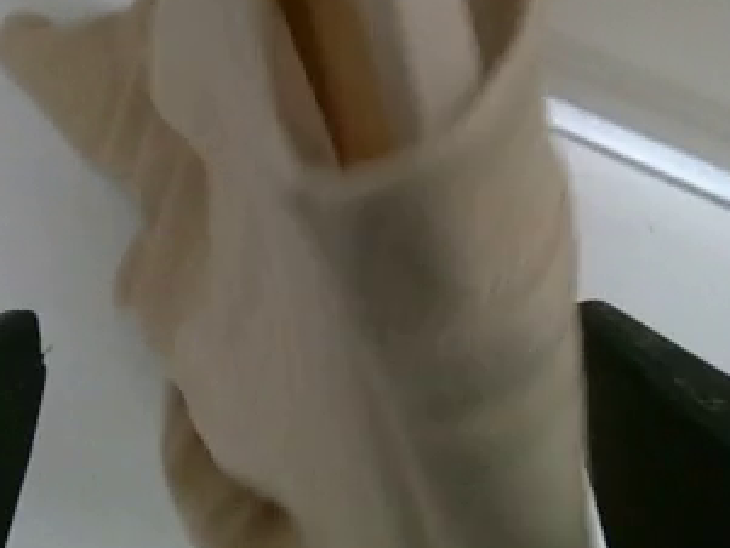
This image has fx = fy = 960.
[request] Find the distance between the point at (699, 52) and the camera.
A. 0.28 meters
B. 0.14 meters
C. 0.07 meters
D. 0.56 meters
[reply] D. 0.56 meters
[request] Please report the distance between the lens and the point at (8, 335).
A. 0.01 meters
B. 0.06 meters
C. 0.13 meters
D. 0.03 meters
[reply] C. 0.13 meters
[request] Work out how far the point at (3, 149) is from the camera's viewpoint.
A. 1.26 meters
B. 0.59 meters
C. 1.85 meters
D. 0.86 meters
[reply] B. 0.59 meters
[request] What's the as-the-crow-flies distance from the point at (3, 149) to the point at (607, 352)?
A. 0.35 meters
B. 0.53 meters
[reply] B. 0.53 meters
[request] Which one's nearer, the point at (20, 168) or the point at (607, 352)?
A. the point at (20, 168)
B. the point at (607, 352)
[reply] B. the point at (607, 352)
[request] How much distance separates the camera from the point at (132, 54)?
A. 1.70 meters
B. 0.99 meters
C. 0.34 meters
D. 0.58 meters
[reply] D. 0.58 meters
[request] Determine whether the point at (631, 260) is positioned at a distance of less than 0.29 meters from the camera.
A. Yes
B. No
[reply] B. No
